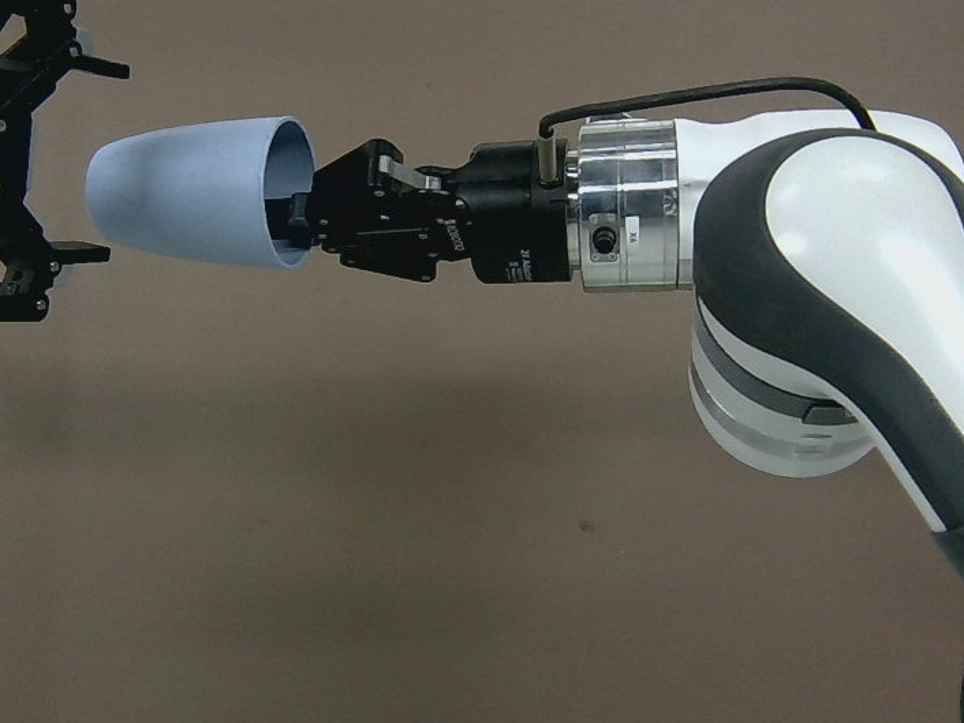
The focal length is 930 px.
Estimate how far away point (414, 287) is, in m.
0.853
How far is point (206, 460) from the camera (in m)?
0.842
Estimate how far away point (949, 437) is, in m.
0.296
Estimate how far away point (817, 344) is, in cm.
31.8
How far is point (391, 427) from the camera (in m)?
0.846
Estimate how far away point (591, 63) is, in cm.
87.7
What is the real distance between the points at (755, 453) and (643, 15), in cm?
57.5
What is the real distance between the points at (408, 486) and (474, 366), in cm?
12.4
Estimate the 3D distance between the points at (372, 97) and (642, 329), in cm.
33.2
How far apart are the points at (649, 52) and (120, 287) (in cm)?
53.9
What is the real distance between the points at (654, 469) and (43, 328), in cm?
57.1
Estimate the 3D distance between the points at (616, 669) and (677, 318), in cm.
31.8
